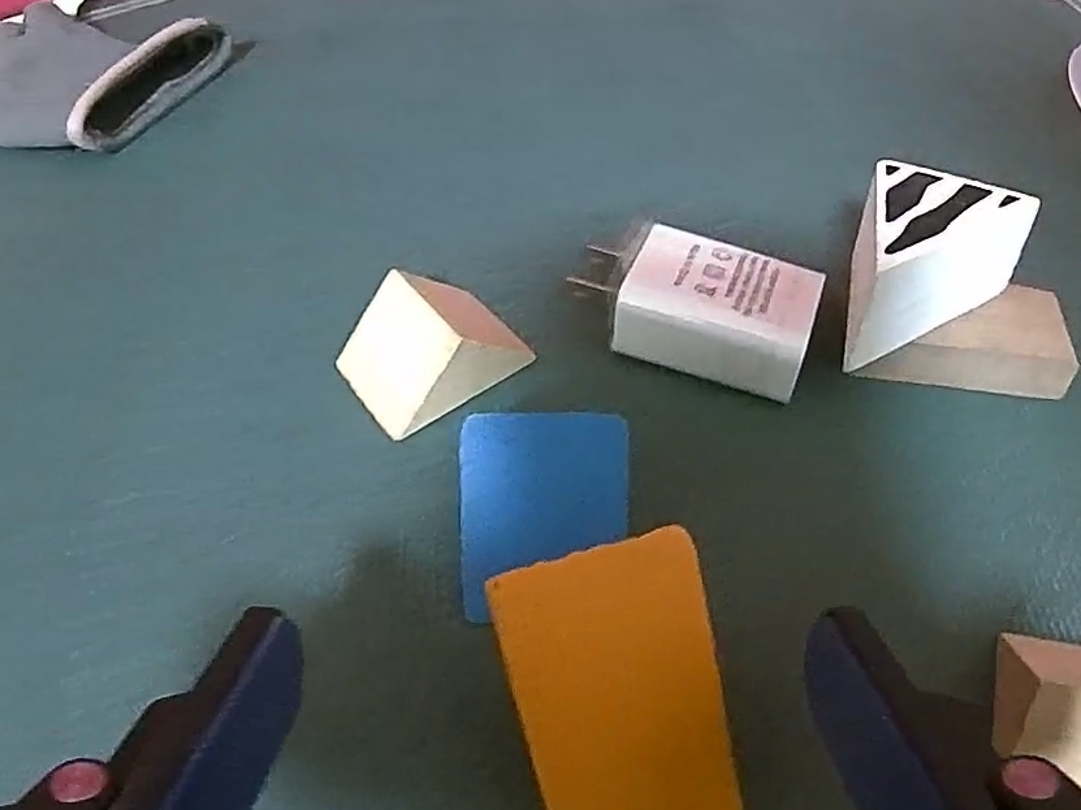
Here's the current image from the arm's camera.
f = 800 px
Making a two-panel strip of the white charger and the grey glove arranged as they are in the photo, which panel goes on the left, the white charger or the grey glove?
the grey glove
Excluding the object nearer the left edge of the view, which one remains, the blue block at (543, 481) or the white charger?
the white charger
With y measured downward from the top of the image, whose center has the higher y number, the grey glove or the blue block at (543, 481)?
the blue block
A mislabeled point sits on the orange block at (601, 633) although it was supposed to mark the grey glove. Is the mistake an offset to the right or left?
right
Cutting a taut straight cable from the camera to each object, which object, the white charger or the grey glove, gets the longer cable?
the grey glove
A curtain is raised over the photo from its bottom edge. Which of the blue block at (543, 481) or the orange block at (601, 633) gets covered first?
the orange block
